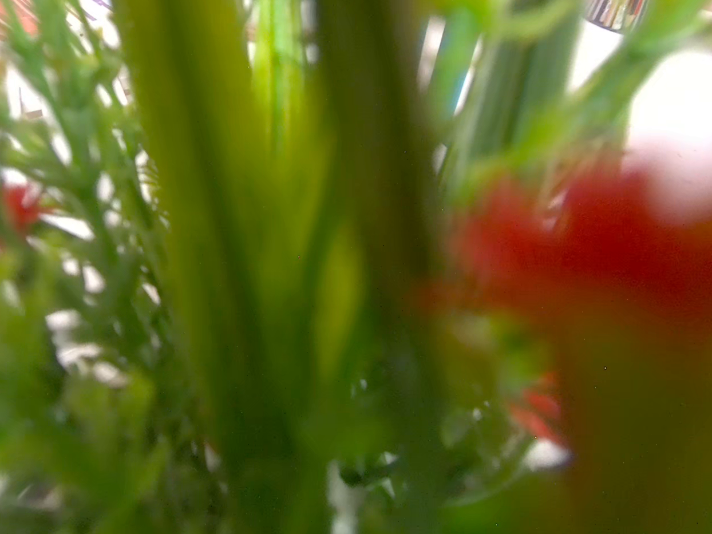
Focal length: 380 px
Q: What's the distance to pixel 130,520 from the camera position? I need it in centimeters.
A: From the lens, pixel 130,520 is about 5.3 cm away.
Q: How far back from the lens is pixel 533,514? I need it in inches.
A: Pixel 533,514 appears at a camera distance of 3.7 in.
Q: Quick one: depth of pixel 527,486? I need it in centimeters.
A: Along the camera's viewing axis, pixel 527,486 is 9.2 cm out.
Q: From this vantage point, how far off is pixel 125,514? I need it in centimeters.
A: Relative to the camera, pixel 125,514 sits at a depth of 5.3 cm.
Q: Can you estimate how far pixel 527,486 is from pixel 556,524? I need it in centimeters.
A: Going straight from pixel 556,524 to pixel 527,486 covers 0.9 cm.
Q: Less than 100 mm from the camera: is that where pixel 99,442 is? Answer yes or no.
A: yes
